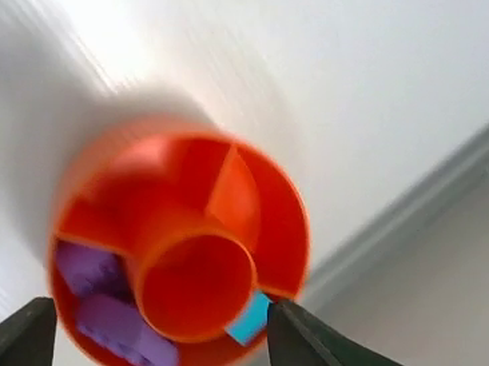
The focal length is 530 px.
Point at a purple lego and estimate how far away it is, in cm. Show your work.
Pixel: (111, 322)
Edges: (81, 303), (178, 363)
Size in pixels = sqrt((178 - 81)^2 + (363 - 303)^2) = 114 px
Actual size: about 6.4 cm
Depth = focal length * actual size / size in pixels = 530 * 6.4 / 114 = 29.8 cm
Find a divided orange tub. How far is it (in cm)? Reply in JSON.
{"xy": [203, 219], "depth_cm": 27.6}
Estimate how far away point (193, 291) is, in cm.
30.5
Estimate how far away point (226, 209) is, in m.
0.348
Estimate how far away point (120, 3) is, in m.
0.320
